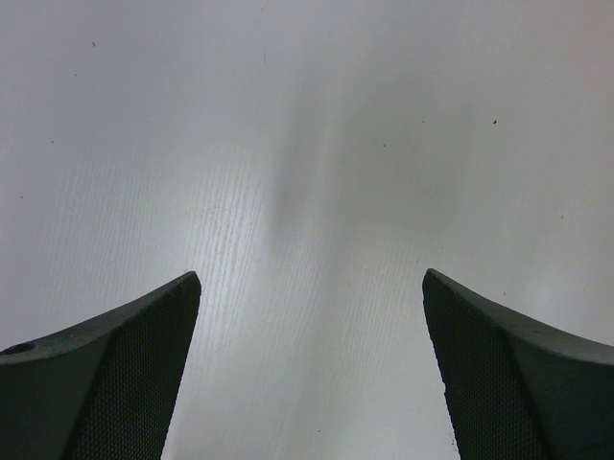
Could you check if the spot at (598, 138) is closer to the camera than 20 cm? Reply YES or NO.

NO

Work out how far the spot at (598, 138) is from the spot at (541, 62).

9 cm

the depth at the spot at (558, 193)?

34 cm

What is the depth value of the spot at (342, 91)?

32 cm

